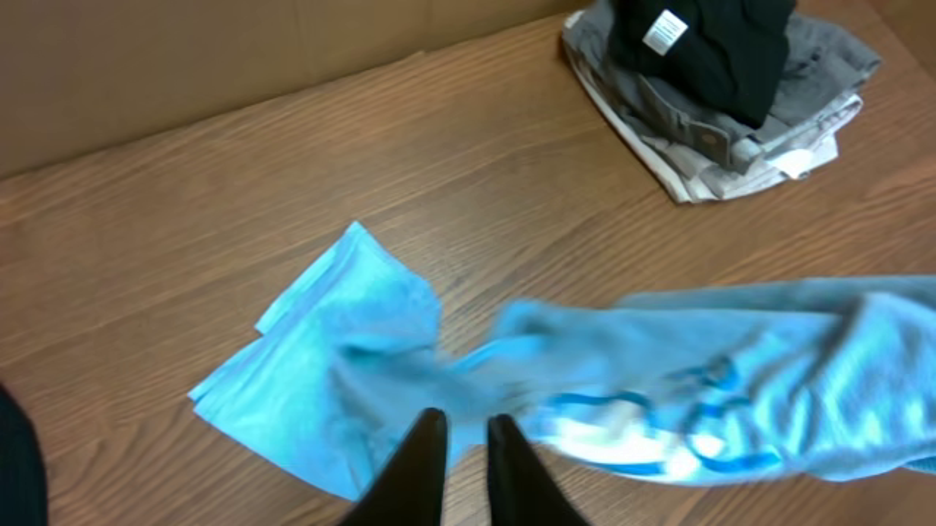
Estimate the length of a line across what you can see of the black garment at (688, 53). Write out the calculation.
Physical size ≈ 17.4 cm
Opposite edges: (609, 43), (783, 65)
Apparent size = √((783 − 609)² + (65 − 43)²) = 175 px
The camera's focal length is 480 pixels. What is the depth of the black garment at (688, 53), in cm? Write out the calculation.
Depth = focal length × physical size ÷ apparent size = 480 × 17.4 ÷ 175 = 47.7 cm
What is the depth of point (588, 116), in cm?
55.7
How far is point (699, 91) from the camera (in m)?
0.461
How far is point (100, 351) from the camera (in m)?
0.393
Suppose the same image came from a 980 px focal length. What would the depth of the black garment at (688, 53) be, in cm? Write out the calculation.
Depth = focal length × physical size ÷ apparent size = 980 × 17.4 ÷ 175 = 97.4 cm
